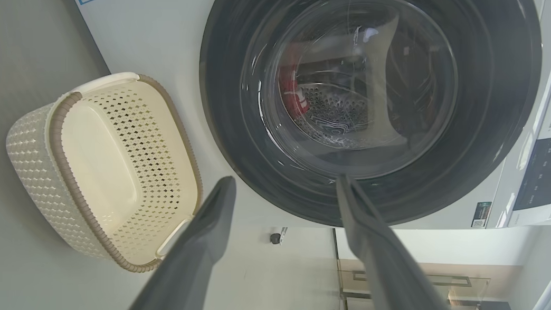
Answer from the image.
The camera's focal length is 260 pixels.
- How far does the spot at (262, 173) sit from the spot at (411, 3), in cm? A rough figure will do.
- 33 centimetres.
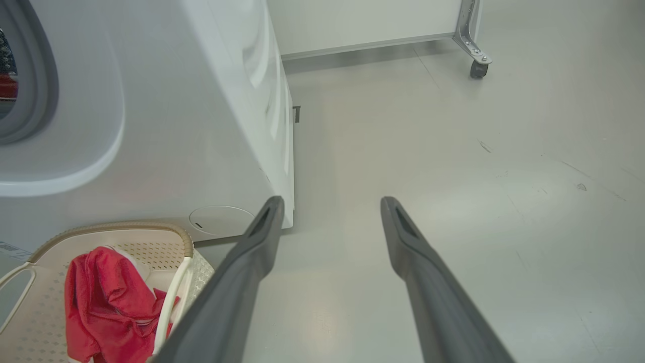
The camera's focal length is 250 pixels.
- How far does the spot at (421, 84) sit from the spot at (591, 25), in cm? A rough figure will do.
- 80 centimetres.
